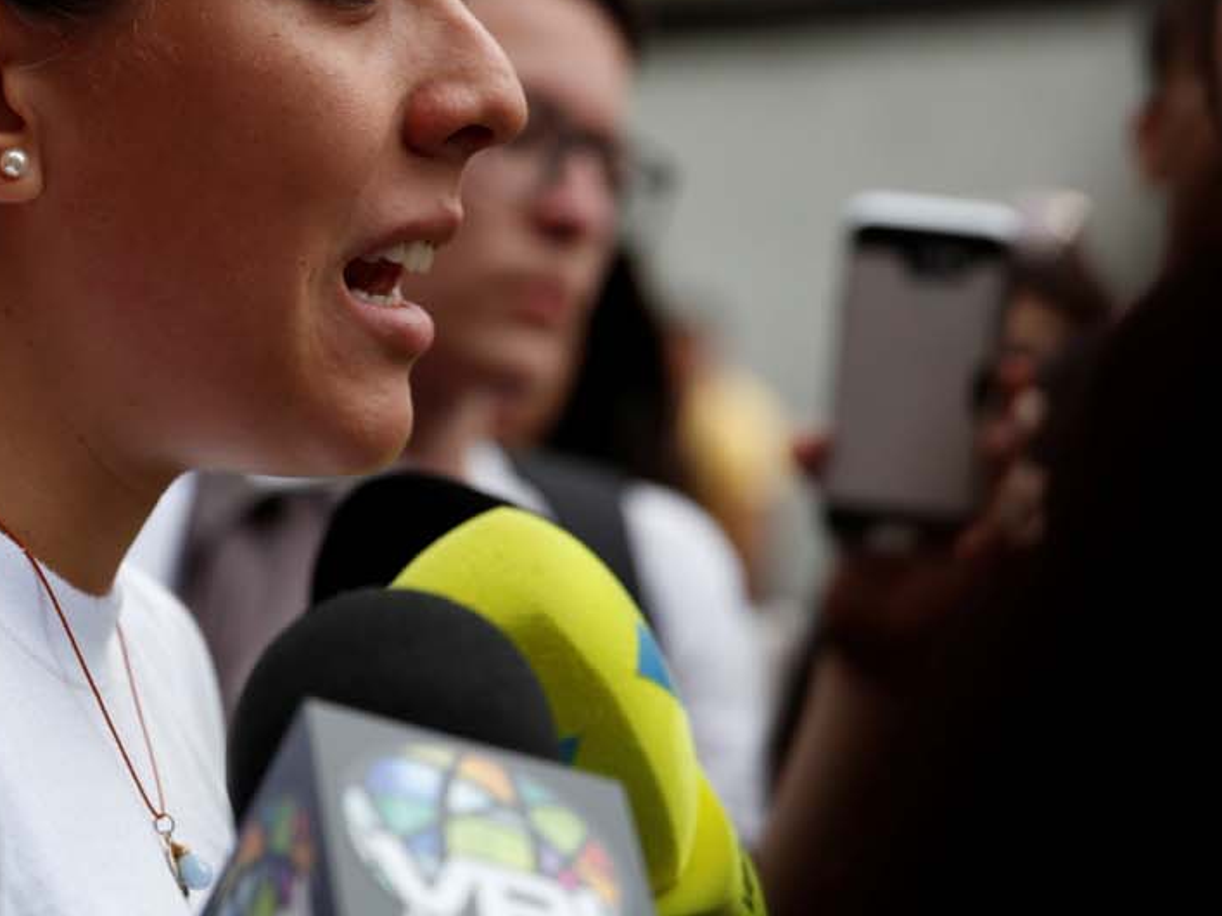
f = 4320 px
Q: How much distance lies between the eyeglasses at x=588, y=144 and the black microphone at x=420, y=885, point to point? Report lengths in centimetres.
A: 110.3 cm
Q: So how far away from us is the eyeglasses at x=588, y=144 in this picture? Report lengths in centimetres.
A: 216.0 cm
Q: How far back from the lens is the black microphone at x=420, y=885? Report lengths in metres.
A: 1.093 m
